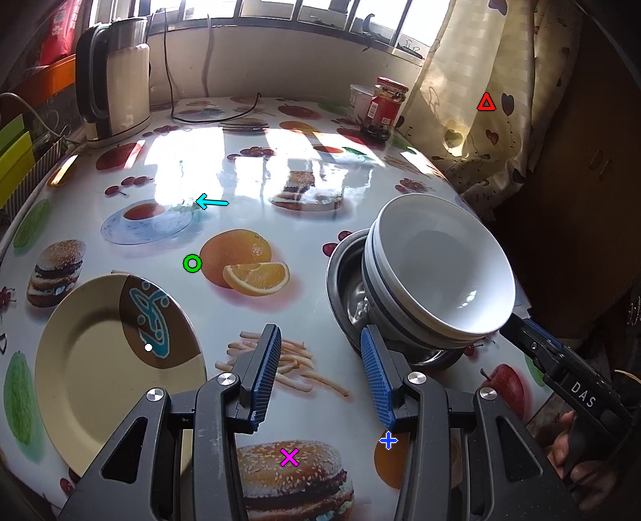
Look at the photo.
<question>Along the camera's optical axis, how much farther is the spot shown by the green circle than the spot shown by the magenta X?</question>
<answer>Just about 6.9 cm.</answer>
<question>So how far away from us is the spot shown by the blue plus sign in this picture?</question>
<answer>About 14.2 cm.</answer>
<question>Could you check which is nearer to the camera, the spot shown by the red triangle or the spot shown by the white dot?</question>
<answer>The spot shown by the white dot is closer to the camera.</answer>
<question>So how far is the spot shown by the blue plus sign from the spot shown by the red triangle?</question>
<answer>Looks like 81.8 cm.</answer>
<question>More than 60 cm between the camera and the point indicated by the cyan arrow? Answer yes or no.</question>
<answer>No</answer>
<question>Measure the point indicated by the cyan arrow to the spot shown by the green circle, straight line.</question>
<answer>My estimate is 8.3 cm.</answer>
